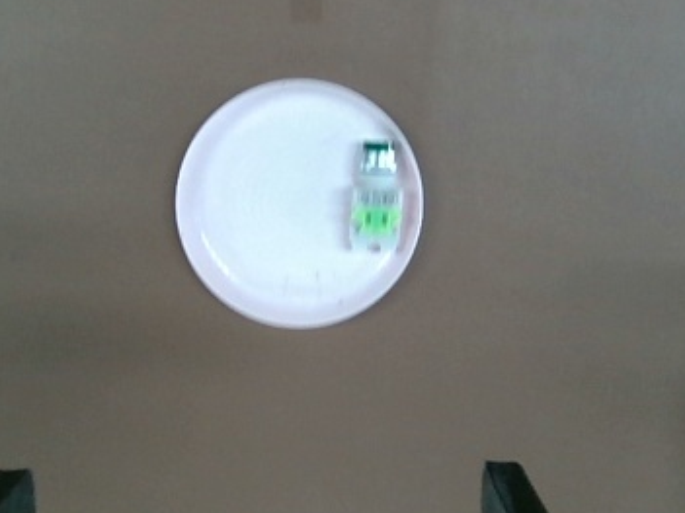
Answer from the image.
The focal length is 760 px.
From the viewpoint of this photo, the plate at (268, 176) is 22.7 inches away.
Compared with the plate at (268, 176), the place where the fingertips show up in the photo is lower.
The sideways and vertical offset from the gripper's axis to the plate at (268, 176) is 0.9 inches to the left and 1.6 inches up.
